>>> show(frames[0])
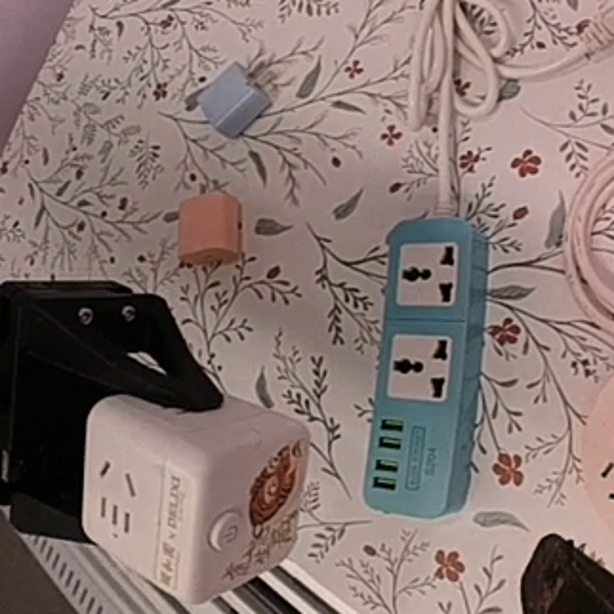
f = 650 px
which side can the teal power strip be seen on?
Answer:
right
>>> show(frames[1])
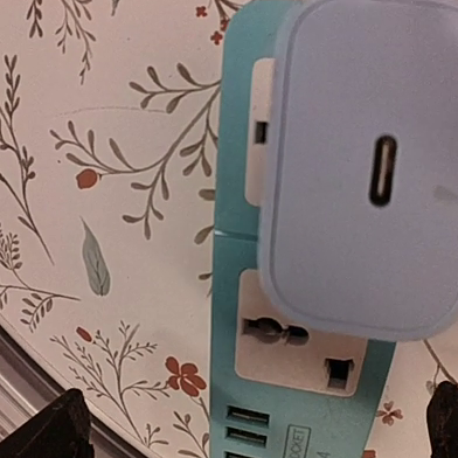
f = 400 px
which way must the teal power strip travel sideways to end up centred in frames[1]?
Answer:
left
